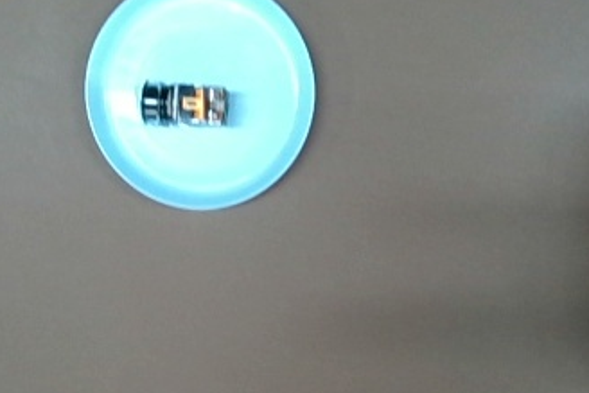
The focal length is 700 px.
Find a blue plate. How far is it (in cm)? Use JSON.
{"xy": [196, 27], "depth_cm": 56.3}
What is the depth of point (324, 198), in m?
0.591
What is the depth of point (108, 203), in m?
0.594
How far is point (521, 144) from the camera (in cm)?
58.1
